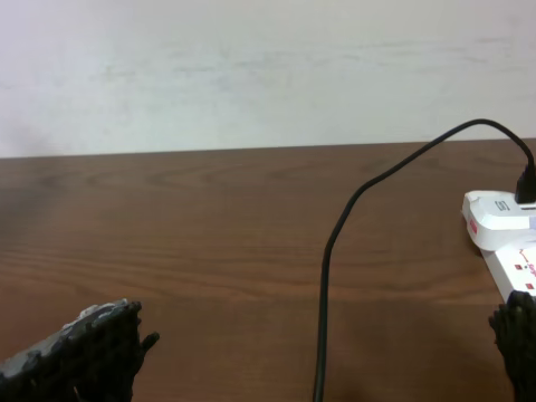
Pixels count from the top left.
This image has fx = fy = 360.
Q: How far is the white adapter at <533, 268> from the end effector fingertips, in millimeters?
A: ~270 mm
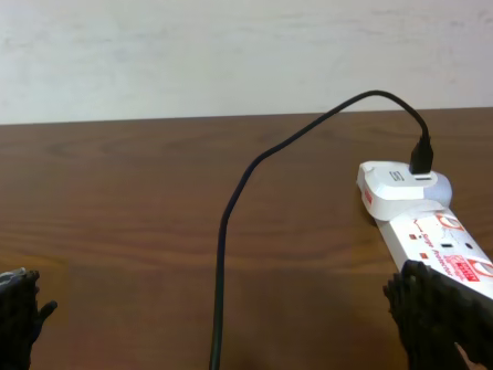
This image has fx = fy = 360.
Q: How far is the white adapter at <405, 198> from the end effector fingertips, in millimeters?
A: ~276 mm
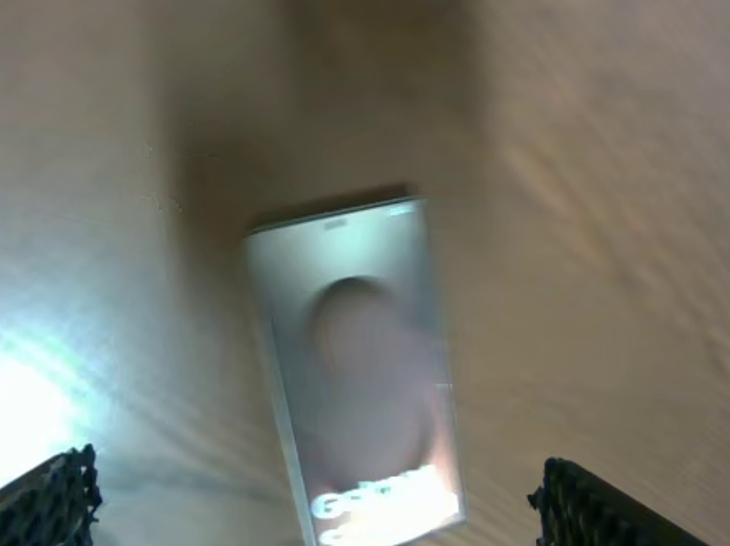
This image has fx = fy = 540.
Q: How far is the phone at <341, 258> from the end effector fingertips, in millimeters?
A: ~144 mm
